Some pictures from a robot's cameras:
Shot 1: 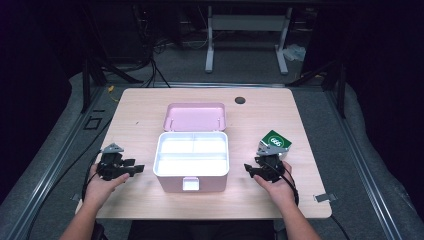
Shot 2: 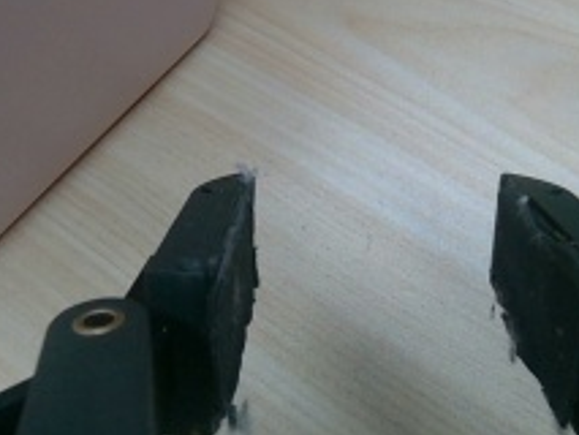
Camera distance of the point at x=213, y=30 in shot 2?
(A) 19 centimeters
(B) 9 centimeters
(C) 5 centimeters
(A)
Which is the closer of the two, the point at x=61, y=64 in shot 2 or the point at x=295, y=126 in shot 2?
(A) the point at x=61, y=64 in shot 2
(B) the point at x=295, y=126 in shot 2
(A)
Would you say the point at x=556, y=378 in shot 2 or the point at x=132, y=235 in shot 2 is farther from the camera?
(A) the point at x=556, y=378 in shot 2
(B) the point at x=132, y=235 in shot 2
(B)
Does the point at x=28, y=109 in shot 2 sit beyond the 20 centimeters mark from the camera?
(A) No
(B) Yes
(A)
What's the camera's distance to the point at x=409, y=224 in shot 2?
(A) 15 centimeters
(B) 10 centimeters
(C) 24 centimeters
(A)
